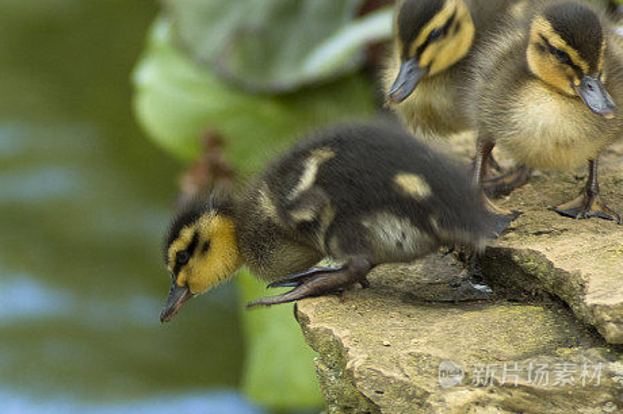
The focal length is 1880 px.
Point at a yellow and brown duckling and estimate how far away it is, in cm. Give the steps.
Pixel: (329, 217)
Endpoints: (164, 257), (473, 181)
Size in the image = √((473 − 164)² + (257 − 181)²) = 318 px
True size ≈ 10.9 cm
Distance from the camera = focal length × true size ÷ size in the image = 1880 × 10.9 ÷ 318 = 64.4 cm
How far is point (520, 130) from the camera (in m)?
0.68
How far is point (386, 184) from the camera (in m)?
0.63
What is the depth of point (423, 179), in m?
0.63
